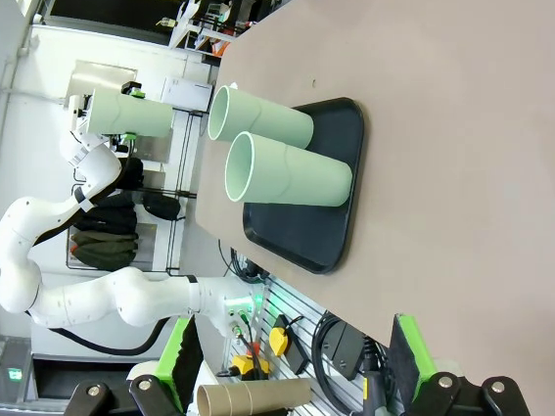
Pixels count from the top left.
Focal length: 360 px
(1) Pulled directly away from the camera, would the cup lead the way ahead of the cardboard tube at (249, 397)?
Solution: No
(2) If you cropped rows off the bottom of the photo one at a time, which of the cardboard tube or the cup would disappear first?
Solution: The cardboard tube
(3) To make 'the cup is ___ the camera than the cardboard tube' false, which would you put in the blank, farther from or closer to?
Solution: Farther from
